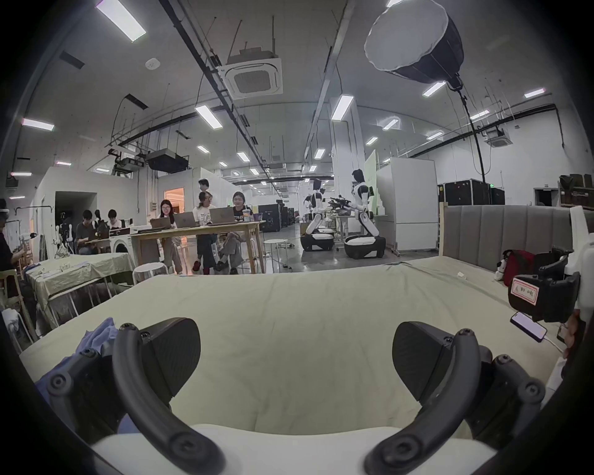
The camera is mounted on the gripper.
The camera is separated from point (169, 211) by 233.0 centimetres.
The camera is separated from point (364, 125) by 606.8 centimetres.
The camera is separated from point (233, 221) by 199.5 centimetres.
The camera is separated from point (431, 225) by 269.5 centimetres.
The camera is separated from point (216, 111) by 327.4 centimetres.
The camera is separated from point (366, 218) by 285.8 centimetres.
